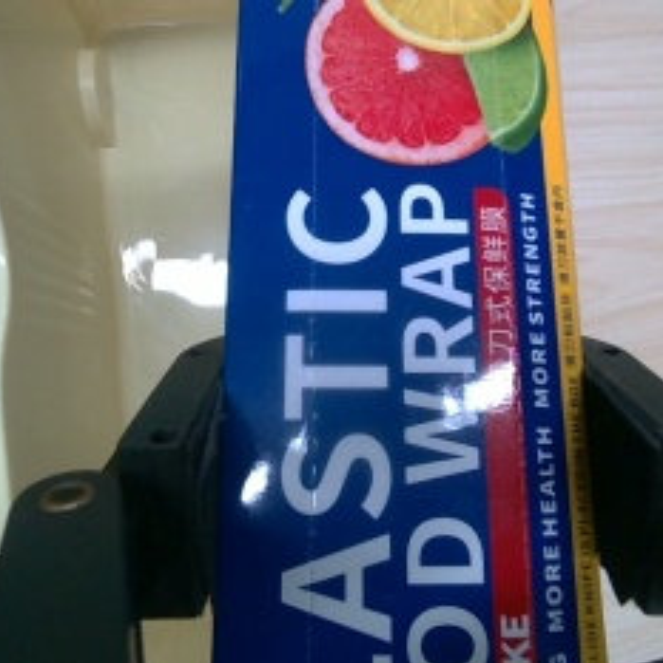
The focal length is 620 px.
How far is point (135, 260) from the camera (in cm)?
35.2
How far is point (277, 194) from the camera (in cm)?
9.3
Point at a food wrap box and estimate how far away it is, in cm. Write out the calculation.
Pixel: (408, 564)
Opposite edges: (229, 341), (579, 341)
Size in pixels = 579 − 229 = 350 px
Actual size ≈ 5.1 cm
Depth = focal length × actual size ÷ size in pixels = 620 × 5.1 ÷ 350 = 9.0 cm
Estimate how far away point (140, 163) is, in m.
0.355
